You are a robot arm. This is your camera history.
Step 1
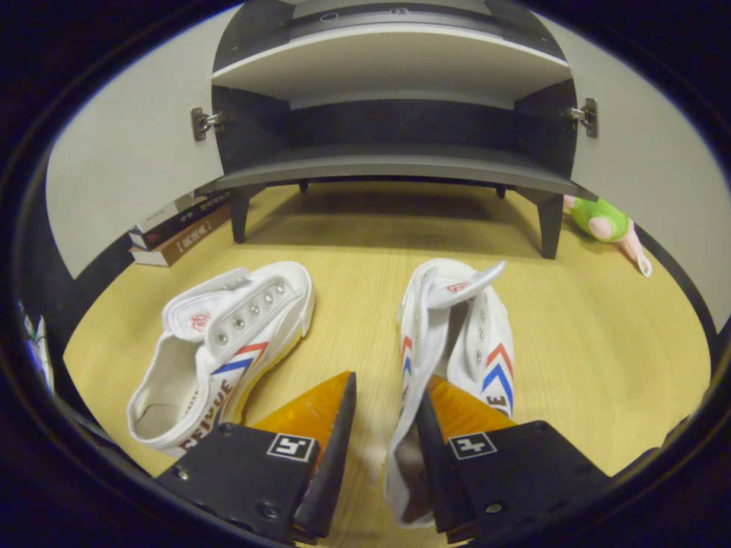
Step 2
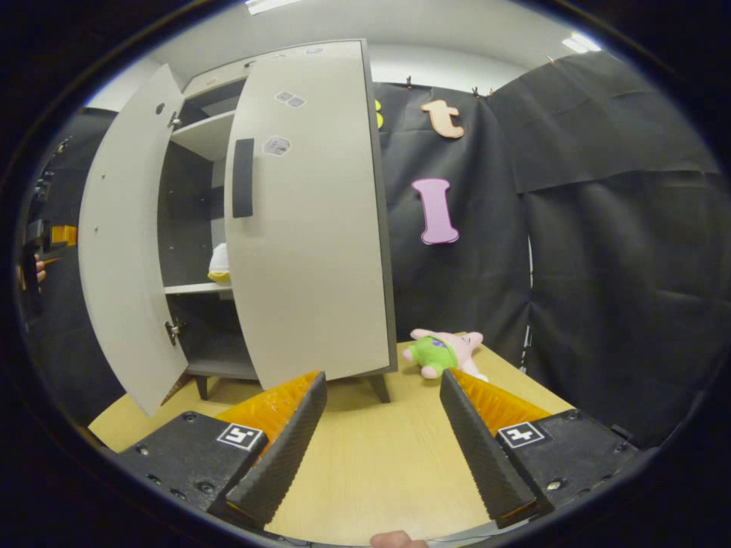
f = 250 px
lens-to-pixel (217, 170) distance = 65 centimetres
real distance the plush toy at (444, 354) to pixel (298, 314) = 42 centimetres
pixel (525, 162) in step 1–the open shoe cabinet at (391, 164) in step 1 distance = 21 centimetres
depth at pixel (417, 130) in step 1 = 40 centimetres
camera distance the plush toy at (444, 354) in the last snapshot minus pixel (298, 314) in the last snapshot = 22 centimetres
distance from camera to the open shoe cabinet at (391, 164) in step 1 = 21 centimetres
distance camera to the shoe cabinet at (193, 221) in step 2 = 56 centimetres
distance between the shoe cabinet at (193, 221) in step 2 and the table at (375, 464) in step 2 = 79 centimetres
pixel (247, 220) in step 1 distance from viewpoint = 42 centimetres
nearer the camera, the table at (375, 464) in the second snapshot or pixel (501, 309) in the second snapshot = the table at (375, 464) in the second snapshot
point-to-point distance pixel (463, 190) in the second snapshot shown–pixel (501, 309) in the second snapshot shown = 62 centimetres
